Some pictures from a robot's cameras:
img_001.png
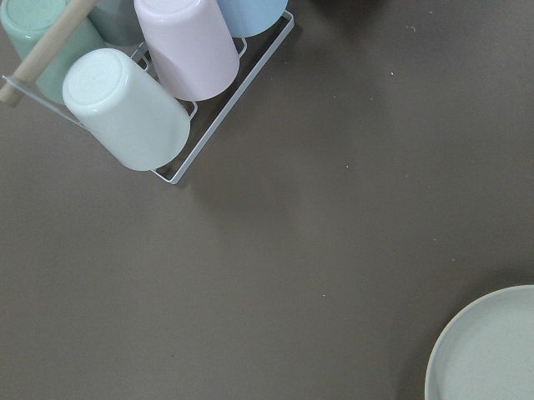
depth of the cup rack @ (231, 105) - 0.422 m
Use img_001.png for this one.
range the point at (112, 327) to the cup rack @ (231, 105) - 0.268 m
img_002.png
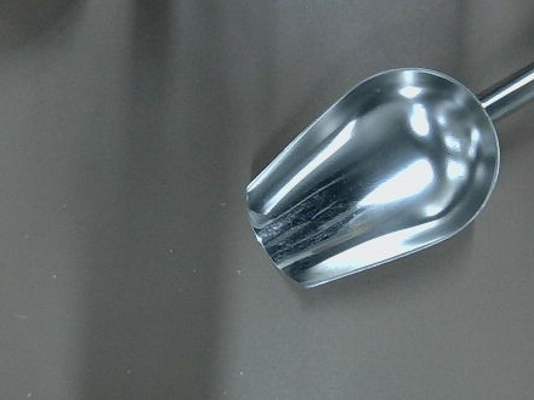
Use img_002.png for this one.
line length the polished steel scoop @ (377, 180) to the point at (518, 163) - 0.092 m
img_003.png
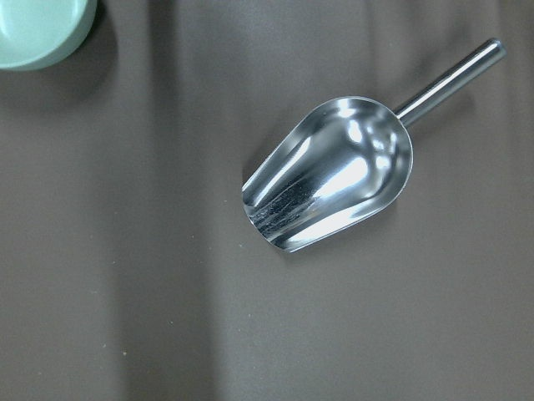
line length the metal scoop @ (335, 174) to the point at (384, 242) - 0.081 m
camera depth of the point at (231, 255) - 0.350 m
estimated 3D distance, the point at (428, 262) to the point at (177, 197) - 0.235 m
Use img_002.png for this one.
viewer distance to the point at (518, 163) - 0.337 m
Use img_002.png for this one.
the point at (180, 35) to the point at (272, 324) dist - 0.188 m
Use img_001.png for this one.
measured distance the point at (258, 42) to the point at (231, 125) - 0.098 m
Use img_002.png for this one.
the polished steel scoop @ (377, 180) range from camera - 0.322 m
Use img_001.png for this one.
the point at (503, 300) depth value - 0.355 m
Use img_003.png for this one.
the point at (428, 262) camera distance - 0.351 m
